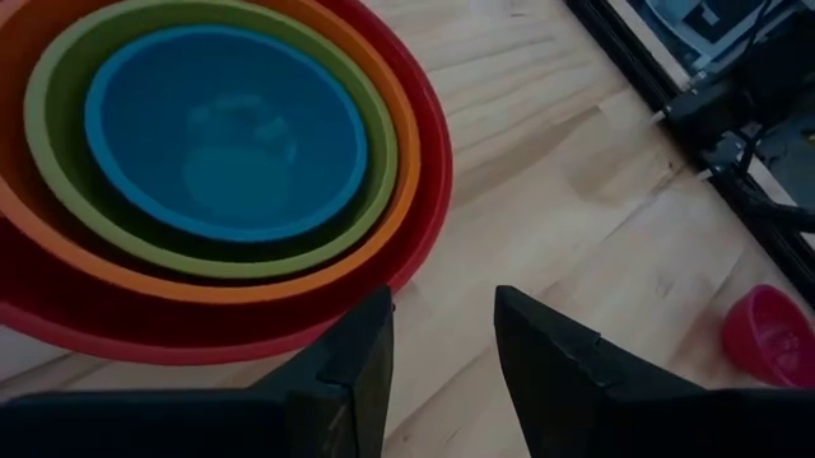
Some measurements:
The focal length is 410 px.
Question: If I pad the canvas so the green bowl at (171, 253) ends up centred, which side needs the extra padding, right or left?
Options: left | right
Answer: left

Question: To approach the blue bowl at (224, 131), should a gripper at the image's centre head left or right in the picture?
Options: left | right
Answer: left

